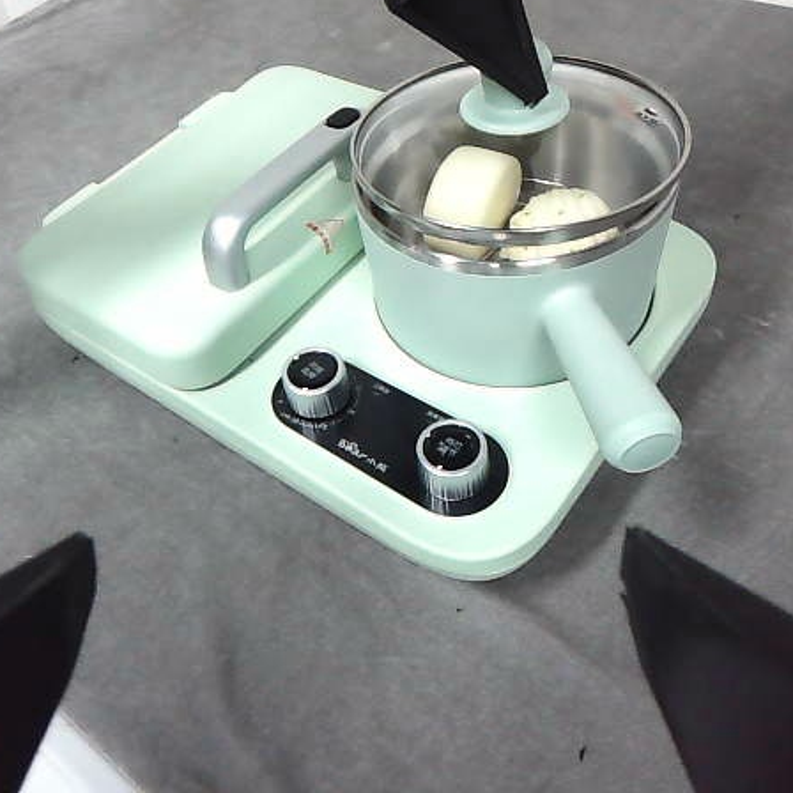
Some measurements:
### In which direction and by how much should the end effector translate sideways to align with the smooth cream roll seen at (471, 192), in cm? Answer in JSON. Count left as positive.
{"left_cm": -5.7}

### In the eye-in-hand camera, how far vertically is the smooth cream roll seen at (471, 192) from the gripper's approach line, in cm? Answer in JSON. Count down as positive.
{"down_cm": -0.8}

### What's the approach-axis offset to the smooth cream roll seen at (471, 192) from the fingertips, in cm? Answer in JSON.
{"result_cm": 30.4}

